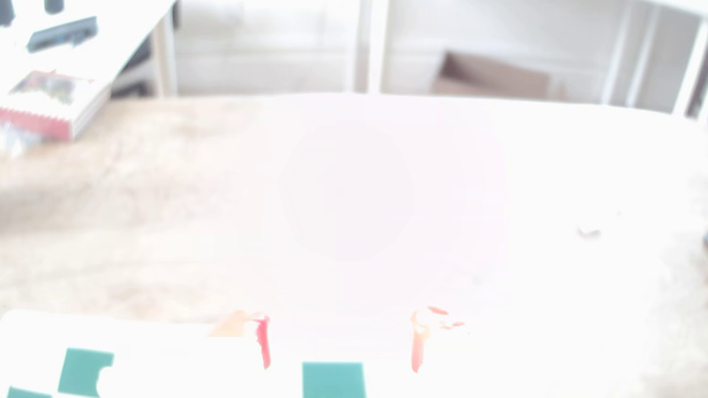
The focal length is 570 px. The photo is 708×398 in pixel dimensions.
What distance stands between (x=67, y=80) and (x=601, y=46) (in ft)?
6.303

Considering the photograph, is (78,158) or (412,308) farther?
(78,158)

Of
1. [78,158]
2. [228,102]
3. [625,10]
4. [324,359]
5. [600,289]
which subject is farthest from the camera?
[625,10]

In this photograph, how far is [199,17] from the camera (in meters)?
1.751

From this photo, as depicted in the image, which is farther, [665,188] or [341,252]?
[665,188]

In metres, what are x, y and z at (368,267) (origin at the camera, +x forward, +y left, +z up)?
(0.378, -0.010, -0.046)

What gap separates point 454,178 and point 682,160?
0.943 feet

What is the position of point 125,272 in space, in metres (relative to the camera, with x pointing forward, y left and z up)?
(0.354, 0.155, -0.050)

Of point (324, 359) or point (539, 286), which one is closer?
point (324, 359)

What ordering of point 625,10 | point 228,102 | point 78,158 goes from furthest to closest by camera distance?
point 625,10
point 228,102
point 78,158

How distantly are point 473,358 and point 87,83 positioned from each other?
0.518 metres

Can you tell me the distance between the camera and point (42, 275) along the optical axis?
344 mm

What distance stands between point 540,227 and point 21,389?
39.2cm

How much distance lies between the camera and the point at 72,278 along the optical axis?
1.130ft

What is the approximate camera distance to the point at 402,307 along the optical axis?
13.85 inches

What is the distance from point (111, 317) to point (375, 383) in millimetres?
170

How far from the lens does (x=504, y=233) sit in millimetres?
414

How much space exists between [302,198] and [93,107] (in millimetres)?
247

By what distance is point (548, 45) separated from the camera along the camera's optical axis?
1.887 meters

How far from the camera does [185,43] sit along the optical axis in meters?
1.805

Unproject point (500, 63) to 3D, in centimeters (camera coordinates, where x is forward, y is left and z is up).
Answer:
(193.1, -52.4, 49.1)

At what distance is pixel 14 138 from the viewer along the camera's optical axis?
462 millimetres

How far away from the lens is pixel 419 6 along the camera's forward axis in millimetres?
1775
